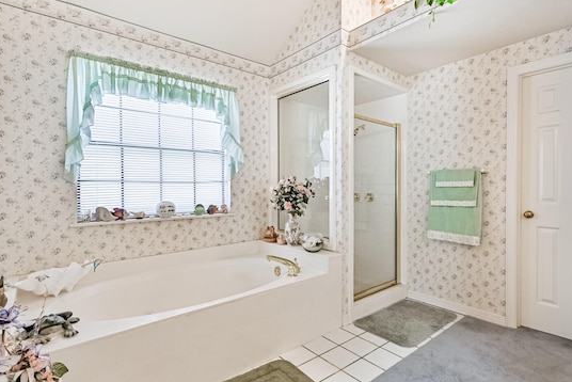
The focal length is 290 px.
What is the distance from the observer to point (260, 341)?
6.59ft

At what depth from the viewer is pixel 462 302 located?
2663 mm

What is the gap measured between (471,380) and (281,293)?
1.28 m

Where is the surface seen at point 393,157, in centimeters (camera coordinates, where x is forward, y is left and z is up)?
(315, -118, 37)

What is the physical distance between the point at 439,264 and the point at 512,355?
97 centimetres

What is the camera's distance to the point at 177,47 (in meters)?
2.71

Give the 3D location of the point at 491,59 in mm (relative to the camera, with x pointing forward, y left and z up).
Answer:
(2439, -1795, 1152)

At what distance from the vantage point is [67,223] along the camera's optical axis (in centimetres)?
229

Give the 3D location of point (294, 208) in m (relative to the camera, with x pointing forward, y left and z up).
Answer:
(2.79, -0.08, -0.16)

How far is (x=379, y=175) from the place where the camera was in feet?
10.0

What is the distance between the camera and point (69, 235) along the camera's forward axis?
7.54 ft

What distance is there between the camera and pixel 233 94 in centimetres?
298

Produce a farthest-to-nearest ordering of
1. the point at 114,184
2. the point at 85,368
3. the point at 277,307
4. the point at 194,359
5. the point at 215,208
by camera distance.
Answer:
the point at 215,208 → the point at 114,184 → the point at 277,307 → the point at 194,359 → the point at 85,368

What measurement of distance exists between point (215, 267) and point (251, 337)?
3.04ft

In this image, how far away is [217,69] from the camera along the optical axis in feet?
9.62

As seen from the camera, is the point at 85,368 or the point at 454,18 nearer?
the point at 85,368

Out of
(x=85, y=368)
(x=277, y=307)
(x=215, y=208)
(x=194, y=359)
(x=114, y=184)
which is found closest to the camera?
(x=85, y=368)

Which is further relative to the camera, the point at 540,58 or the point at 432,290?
the point at 432,290

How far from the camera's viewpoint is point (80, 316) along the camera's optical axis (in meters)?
2.05

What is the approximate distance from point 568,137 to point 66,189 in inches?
149

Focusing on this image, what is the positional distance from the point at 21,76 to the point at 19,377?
202 cm

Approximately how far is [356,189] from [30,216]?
254cm
